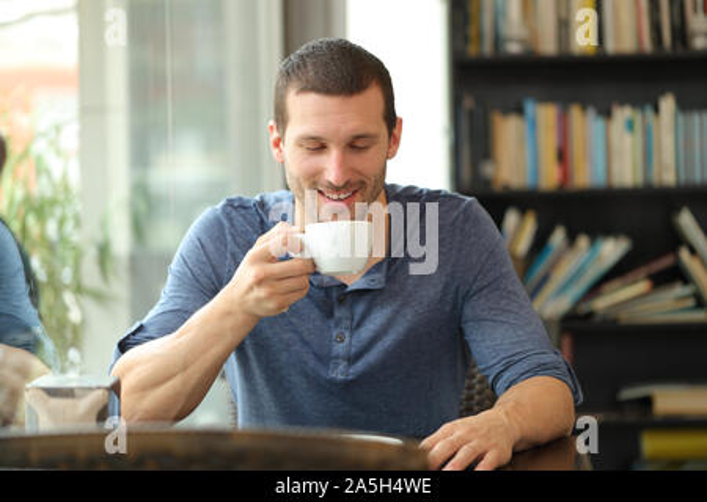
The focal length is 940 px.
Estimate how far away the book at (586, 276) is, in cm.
305.1
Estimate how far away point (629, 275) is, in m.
3.084
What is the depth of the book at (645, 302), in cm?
306.2
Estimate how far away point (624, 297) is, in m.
3.053
